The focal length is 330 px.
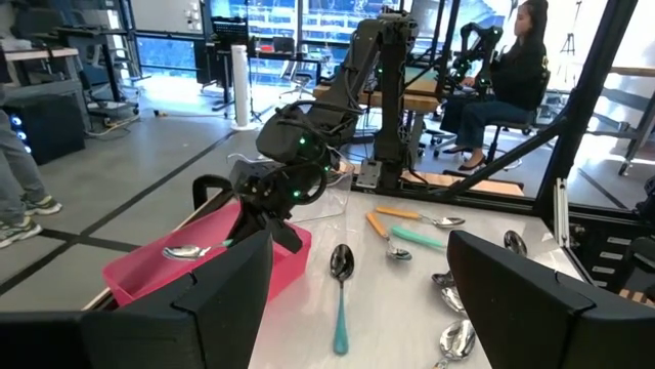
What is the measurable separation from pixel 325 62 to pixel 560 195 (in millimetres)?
3370

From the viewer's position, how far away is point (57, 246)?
1790 mm

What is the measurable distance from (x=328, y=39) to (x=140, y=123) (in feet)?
7.641

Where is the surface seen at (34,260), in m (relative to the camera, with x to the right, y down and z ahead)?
(-1.517, 0.374, 1.677)

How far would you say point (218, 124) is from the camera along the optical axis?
3.781m

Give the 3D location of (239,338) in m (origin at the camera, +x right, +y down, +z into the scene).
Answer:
(-0.022, 0.036, 0.078)

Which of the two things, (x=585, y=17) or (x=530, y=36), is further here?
(x=585, y=17)

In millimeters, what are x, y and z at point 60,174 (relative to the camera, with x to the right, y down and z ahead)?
(-2065, -99, 2506)

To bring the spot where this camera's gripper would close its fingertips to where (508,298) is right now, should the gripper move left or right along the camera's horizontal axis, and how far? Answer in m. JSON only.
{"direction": "right", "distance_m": 0.031}

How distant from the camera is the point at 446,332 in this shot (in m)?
0.449

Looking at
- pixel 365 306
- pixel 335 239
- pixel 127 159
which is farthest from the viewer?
pixel 127 159

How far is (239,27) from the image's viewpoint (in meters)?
3.639

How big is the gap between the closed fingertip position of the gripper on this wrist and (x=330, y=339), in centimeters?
38.1

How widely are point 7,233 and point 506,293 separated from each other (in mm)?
2572

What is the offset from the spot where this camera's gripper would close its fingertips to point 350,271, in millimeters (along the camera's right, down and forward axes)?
(23, 120, 446)

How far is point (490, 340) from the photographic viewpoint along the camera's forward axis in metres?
0.083

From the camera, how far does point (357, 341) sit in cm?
44.3

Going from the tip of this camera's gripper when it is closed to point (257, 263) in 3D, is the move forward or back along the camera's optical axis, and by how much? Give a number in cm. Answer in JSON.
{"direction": "back", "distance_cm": 2.1}

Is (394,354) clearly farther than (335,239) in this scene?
No

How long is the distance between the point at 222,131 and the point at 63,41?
5.470 ft

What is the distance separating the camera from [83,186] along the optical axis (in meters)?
2.382

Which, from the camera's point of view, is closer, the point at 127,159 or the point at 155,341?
the point at 155,341

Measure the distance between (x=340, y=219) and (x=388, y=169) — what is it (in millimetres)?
200

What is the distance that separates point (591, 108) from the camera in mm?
658

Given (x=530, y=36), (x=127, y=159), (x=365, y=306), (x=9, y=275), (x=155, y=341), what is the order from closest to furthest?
(x=155, y=341) → (x=365, y=306) → (x=9, y=275) → (x=530, y=36) → (x=127, y=159)

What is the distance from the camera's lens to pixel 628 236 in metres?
0.744

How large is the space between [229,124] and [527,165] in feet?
10.079
